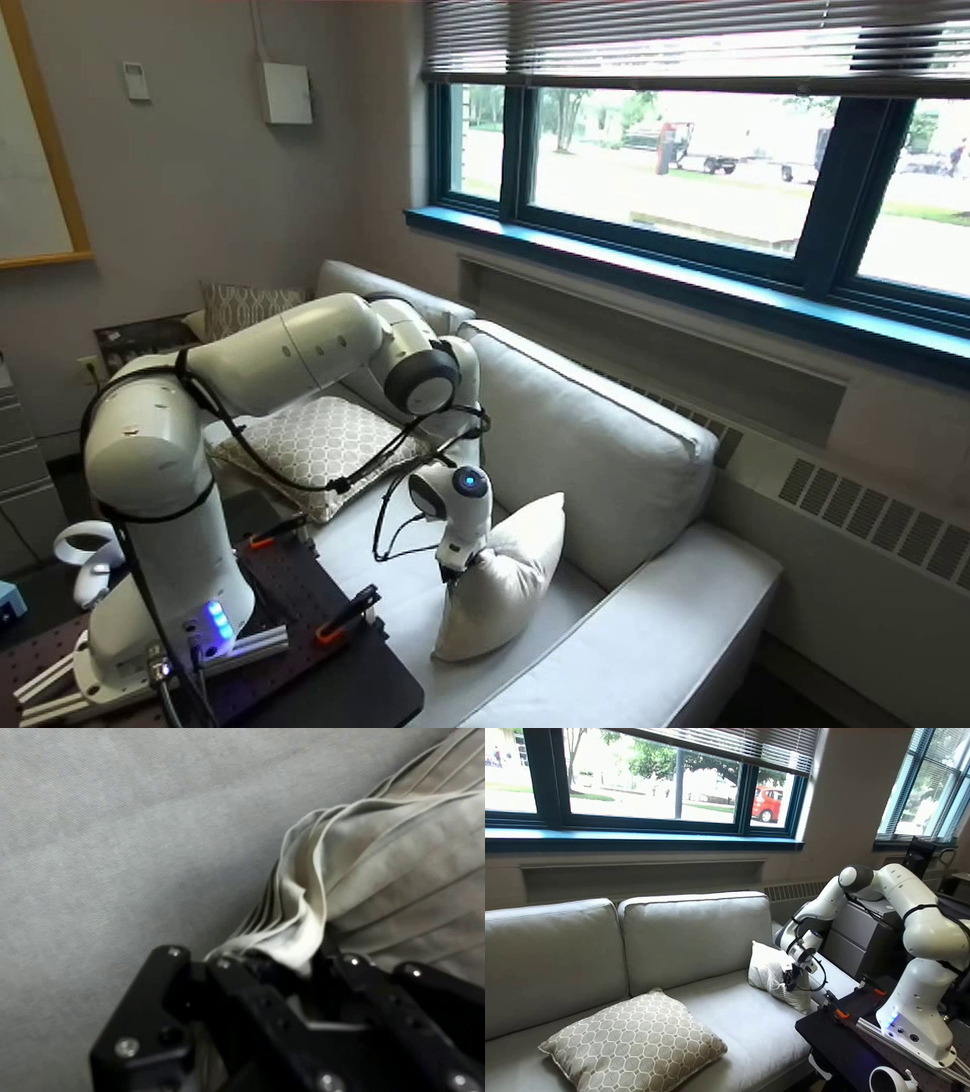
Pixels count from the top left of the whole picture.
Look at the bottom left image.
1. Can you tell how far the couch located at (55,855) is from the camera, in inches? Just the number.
9.5
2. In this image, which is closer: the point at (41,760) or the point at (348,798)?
point at (41,760)
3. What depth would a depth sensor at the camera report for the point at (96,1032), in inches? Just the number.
10.2
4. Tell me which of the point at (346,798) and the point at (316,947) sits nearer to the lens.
point at (316,947)
